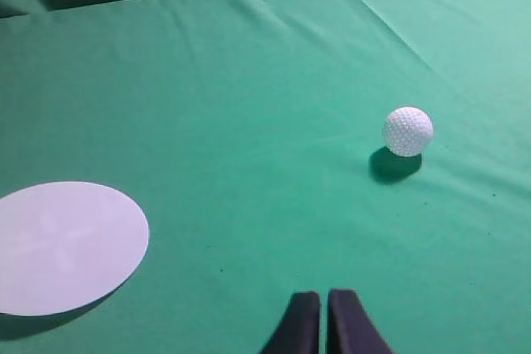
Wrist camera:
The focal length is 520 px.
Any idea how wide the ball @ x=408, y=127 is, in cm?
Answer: 3.8 cm
